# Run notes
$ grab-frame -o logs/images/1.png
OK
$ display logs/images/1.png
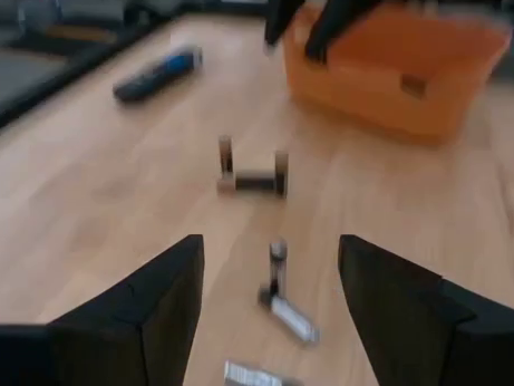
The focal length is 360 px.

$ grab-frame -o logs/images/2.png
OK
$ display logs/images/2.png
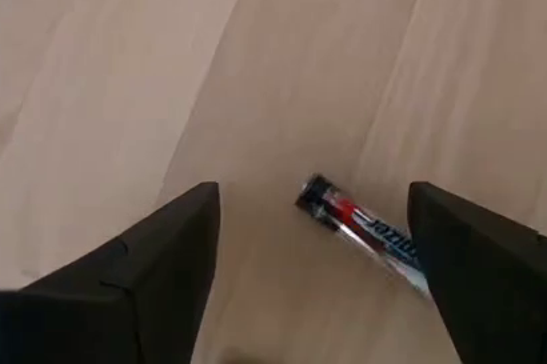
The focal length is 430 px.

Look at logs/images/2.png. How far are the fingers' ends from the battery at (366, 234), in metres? Approximately 0.017 meters.
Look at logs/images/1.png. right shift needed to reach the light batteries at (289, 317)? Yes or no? yes
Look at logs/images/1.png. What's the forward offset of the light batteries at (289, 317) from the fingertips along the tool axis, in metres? 0.083 meters ahead.
